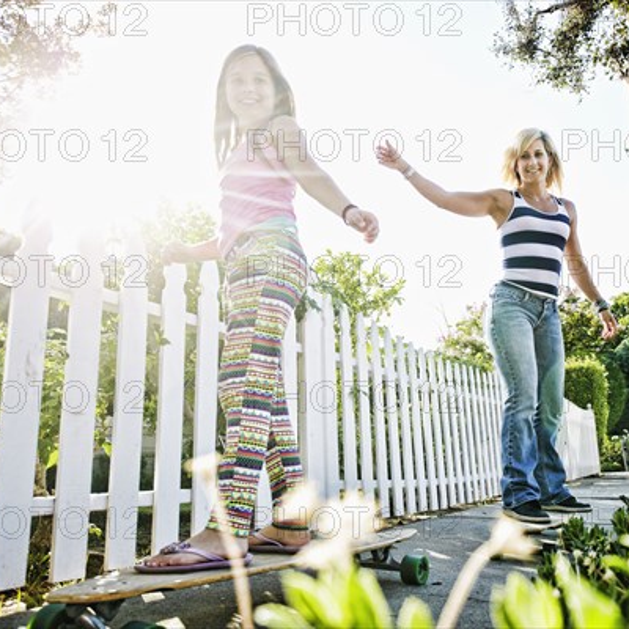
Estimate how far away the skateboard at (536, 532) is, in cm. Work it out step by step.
Opposite edges: (492, 557), (558, 549)
Actual span ≈ 29.8 cm
Span in pixels = √((558 - 492)² + (557 - 549)²) = 66 px
Focal length ≈ 600 px
Distance = focal length × actual span / span in pixels = 600 × 29.8 / 66 = 270.9 cm
